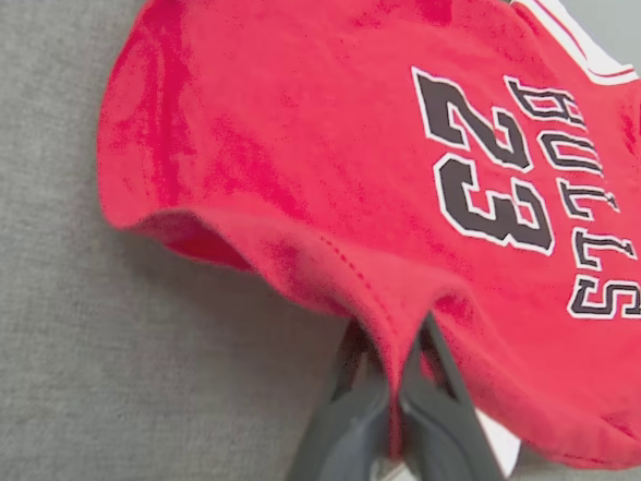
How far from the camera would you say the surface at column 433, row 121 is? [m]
The surface at column 433, row 121 sits about 0.258 m away.
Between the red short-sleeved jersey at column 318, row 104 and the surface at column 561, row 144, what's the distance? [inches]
Just about 6.9 in.
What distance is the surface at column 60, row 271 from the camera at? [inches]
Maybe 6.0 in.
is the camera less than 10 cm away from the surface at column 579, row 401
no
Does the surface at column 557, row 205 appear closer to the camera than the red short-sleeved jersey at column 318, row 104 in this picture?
no
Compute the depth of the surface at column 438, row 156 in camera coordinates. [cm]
About 24.8 cm.
